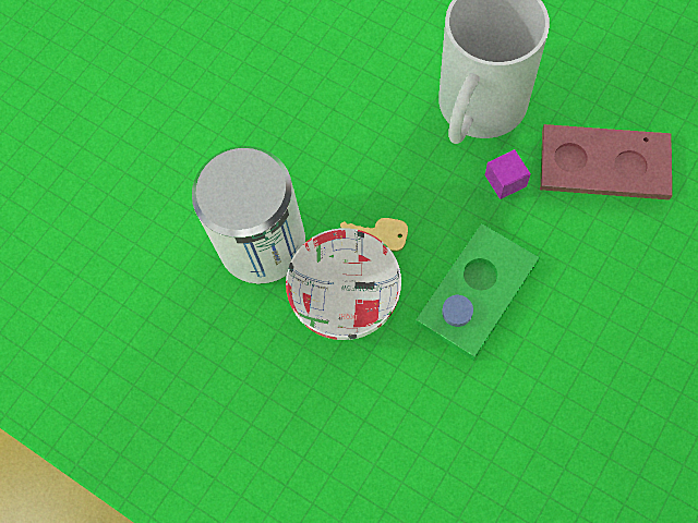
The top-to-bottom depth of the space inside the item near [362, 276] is 0.038 m.
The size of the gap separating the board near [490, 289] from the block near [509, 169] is 0.032 m.
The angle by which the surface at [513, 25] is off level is 90 deg.
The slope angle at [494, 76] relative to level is 90 deg.
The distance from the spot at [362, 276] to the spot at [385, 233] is 0.043 m.
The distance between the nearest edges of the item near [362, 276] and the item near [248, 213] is 0.005 m.
